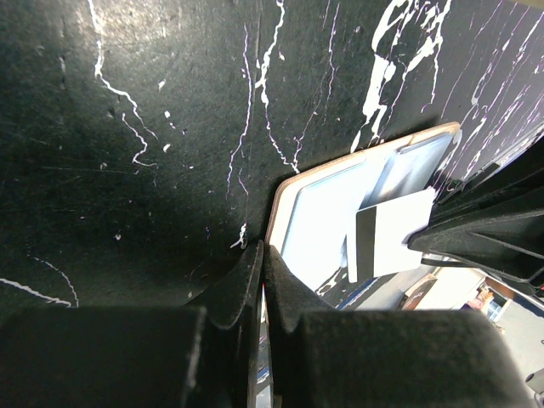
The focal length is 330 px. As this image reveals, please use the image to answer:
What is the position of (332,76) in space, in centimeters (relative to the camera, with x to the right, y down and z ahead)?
(2.3, -4.4, 11.4)

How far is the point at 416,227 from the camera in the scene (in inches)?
8.51

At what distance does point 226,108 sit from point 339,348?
0.07 m

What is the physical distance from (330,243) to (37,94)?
6.42 inches

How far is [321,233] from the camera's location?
0.18m

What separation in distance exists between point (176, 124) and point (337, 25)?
0.193ft

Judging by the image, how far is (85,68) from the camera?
0.207 ft

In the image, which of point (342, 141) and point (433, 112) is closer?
point (342, 141)

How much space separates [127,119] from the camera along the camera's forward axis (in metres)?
0.07

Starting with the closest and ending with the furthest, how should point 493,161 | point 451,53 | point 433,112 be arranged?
point 451,53
point 433,112
point 493,161

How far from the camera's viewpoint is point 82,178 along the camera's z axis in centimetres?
7.6

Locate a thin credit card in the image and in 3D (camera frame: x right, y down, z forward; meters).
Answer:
[392, 240], at (0.083, 0.022, 0.219)

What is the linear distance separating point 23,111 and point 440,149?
21.9 centimetres

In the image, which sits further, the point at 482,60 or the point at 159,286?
the point at 482,60

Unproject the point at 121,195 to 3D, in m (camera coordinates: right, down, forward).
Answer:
(-0.037, -0.003, 0.086)

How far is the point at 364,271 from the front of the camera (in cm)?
24.0

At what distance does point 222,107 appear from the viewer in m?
0.09

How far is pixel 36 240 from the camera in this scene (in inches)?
3.04
